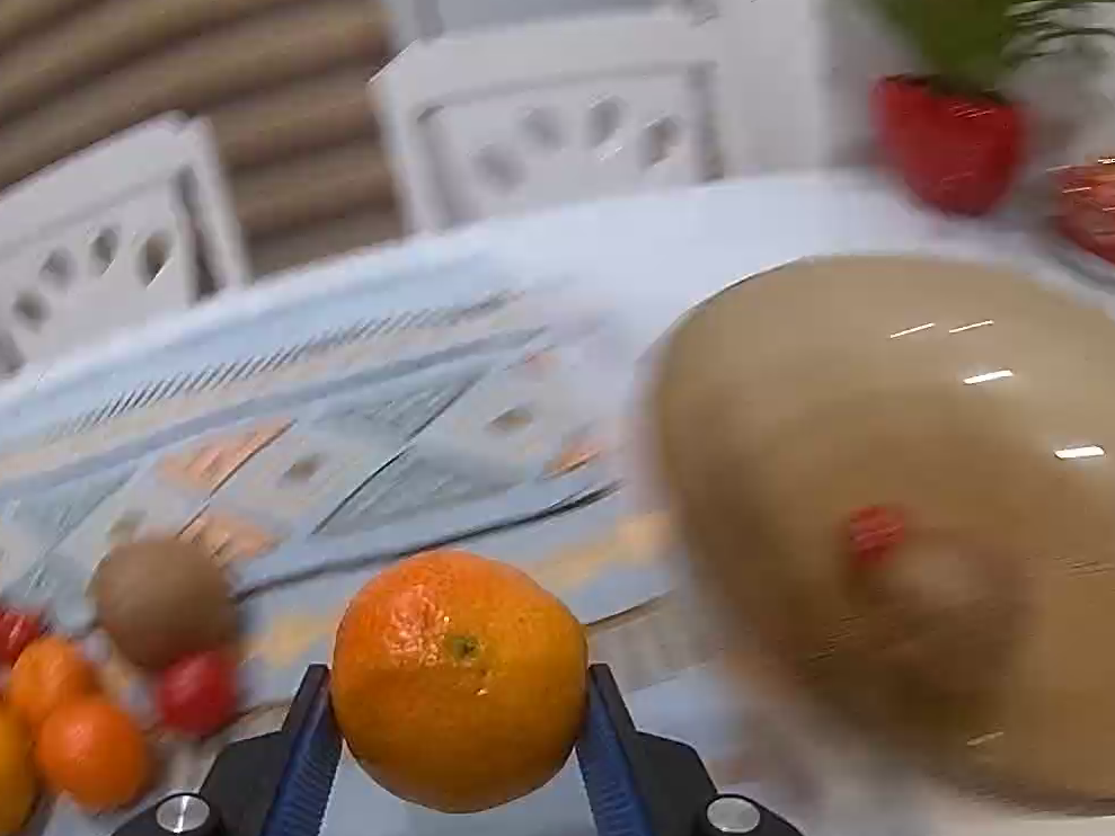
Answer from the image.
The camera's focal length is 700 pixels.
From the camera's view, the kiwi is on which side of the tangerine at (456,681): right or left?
left

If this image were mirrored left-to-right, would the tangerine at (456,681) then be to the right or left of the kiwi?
left

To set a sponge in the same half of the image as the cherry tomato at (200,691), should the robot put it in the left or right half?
left

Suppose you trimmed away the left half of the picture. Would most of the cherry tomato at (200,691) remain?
no

